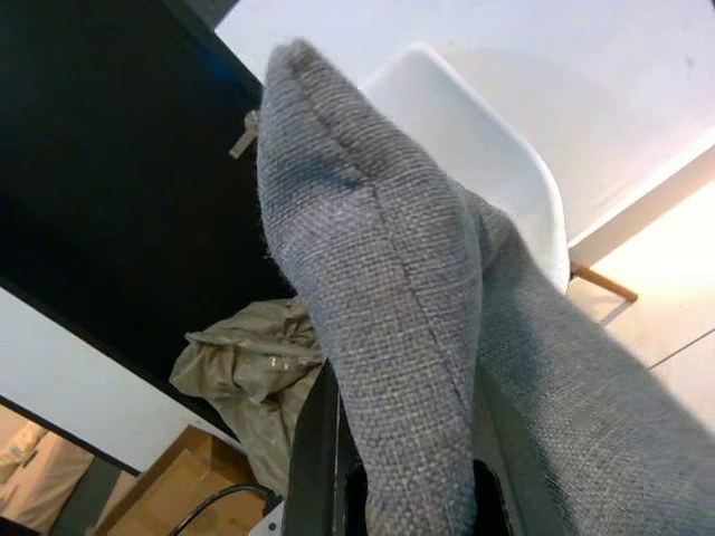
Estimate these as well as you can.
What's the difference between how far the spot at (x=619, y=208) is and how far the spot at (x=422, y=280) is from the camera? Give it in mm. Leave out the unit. 1026
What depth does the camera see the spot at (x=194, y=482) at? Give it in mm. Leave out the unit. 1135
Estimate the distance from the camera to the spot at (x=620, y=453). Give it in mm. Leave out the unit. 92
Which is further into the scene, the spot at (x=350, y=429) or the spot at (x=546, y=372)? spot at (x=546, y=372)
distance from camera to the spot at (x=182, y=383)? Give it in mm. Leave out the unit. 1075
